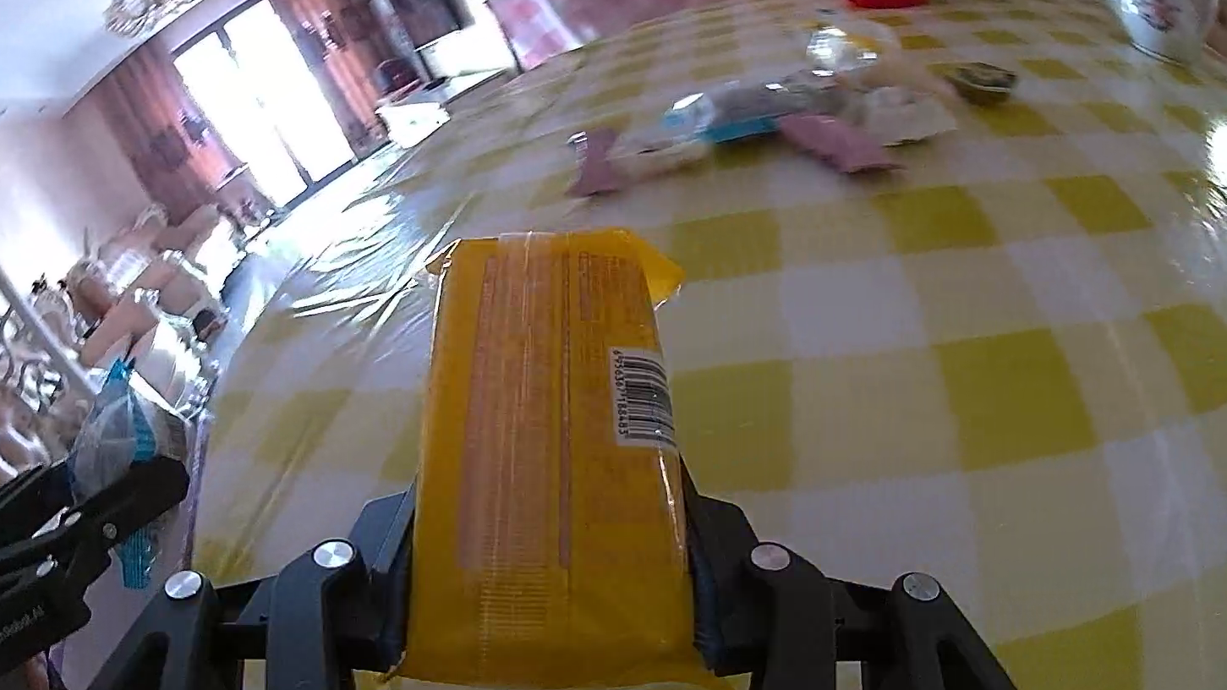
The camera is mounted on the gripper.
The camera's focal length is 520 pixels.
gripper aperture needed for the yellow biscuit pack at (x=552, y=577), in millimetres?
46 millimetres
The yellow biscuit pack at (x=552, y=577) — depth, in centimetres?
7.5 centimetres
